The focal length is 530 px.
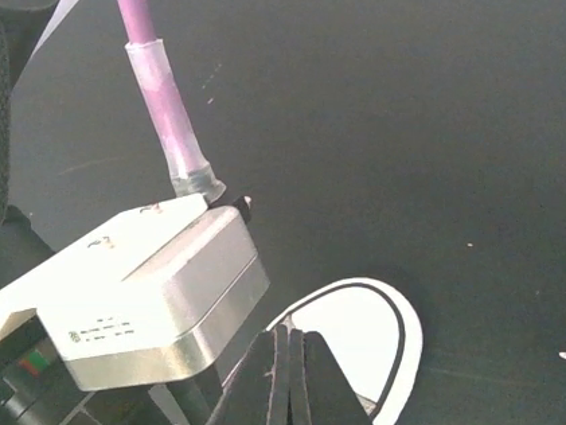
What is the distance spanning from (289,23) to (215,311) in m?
0.411

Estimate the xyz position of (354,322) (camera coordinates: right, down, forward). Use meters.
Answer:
(0.040, 0.061, 0.298)

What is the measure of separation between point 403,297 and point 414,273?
4.0cm

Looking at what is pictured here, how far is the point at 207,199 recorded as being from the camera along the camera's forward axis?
13.7cm

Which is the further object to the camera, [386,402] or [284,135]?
[284,135]

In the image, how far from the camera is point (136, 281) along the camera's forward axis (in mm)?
116

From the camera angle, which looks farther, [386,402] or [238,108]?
[238,108]

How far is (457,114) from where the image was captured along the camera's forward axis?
38.0cm

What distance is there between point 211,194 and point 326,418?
7.9 cm

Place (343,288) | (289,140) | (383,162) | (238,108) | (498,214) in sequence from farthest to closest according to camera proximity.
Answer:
(238,108), (289,140), (383,162), (498,214), (343,288)

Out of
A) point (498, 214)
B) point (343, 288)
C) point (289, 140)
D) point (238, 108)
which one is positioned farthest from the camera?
point (238, 108)

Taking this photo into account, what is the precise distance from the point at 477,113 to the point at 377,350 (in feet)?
0.627

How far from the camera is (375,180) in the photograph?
1.246ft

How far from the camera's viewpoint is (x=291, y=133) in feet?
1.393

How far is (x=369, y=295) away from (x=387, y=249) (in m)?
0.060

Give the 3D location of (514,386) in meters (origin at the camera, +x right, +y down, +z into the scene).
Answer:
(0.127, 0.095, 0.296)

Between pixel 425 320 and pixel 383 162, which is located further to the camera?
pixel 383 162

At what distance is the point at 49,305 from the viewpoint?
130mm

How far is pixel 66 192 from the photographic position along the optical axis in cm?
48.2

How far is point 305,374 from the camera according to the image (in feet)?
0.260

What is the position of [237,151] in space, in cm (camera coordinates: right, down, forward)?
(-3.8, -5.1, 43.5)

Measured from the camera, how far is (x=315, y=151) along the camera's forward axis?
40.9 cm
